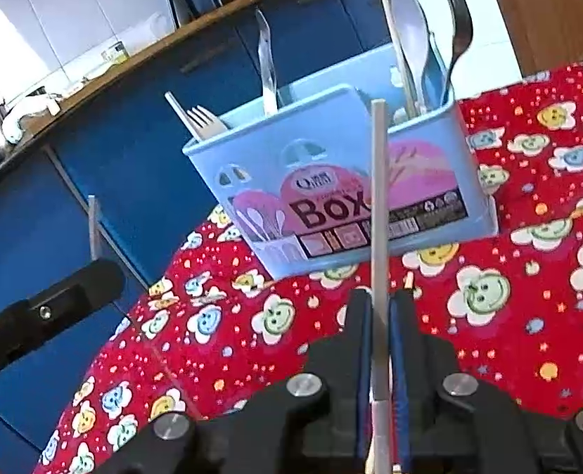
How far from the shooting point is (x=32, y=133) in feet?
1.910

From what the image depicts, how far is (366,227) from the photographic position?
0.960 ft

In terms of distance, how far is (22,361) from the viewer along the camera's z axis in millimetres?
602

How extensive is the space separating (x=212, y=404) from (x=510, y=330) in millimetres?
203

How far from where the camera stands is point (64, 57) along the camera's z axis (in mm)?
1046

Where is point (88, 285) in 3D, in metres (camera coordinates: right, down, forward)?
(-0.085, 0.022, 0.165)

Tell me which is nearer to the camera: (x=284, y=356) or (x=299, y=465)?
(x=299, y=465)

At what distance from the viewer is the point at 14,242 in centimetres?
60.0

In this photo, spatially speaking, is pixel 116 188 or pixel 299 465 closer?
pixel 299 465

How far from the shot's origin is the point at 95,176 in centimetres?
68.6

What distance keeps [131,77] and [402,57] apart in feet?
1.973

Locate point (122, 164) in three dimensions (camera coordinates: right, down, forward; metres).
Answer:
(-0.304, -0.118, 0.716)

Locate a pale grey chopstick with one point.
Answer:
(379, 211)

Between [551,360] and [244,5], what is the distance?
2.907 ft

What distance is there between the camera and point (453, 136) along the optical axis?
0.788ft

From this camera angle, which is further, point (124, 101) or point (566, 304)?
point (124, 101)

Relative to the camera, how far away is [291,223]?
0.312 metres

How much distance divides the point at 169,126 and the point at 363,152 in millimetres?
604
